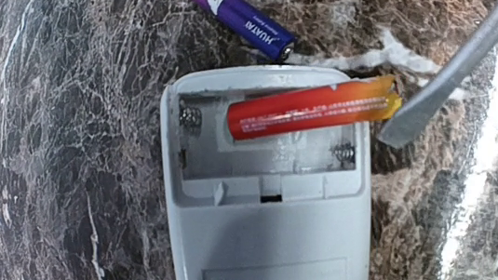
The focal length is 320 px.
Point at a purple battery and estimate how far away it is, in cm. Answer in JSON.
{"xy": [243, 18], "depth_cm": 9.0}
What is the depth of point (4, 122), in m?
0.151
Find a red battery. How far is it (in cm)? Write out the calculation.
Position in the image: (307, 110)
Opposite edges: (227, 124), (398, 95)
Span in the image = √((398 − 227)² + (124 − 95)²) = 173 px
Real span ≈ 4.3 cm
Depth = focal length × real span ÷ span in the image = 320 × 4.3 ÷ 173 = 8.0 cm
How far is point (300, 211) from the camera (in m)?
0.078
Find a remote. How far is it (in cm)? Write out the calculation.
Position in the image: (271, 250)
Opposite edges: (169, 222), (370, 222)
Span in the image = 370 − 169 = 201 px
Real span ≈ 5.2 cm
Depth = focal length × real span ÷ span in the image = 320 × 5.2 ÷ 201 = 8.3 cm
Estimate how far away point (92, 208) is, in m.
0.128
